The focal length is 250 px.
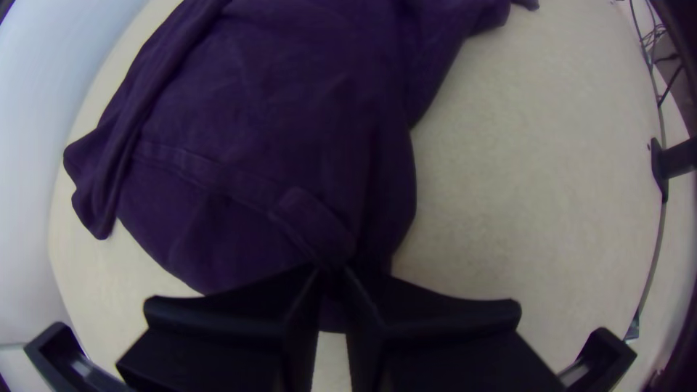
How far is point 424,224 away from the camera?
0.117m

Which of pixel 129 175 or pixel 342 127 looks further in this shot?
pixel 129 175

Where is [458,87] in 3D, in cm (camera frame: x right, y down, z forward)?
(7.4, -6.5, 12.0)

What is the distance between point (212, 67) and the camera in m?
0.155

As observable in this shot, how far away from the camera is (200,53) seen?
0.161m

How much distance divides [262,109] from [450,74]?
11.4 cm

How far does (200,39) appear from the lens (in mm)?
164

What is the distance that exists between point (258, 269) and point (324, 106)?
9.5 centimetres

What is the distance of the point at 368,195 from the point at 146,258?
0.575 ft

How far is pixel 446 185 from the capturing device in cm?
11.7

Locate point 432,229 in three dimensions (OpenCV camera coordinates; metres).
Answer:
(0.050, 0.014, 0.116)

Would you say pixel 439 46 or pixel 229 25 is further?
pixel 229 25

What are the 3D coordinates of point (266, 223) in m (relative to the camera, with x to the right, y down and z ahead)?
(-0.034, 0.012, 0.131)

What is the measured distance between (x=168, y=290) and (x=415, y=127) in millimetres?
197

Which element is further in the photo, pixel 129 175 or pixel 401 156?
pixel 129 175

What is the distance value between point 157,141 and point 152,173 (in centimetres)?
2.6

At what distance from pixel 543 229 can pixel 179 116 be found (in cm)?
25.0

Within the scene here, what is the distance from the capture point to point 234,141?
0.140 m

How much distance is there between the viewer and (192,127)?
0.152 metres

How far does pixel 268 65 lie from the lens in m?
0.141

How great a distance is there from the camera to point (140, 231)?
0.158m
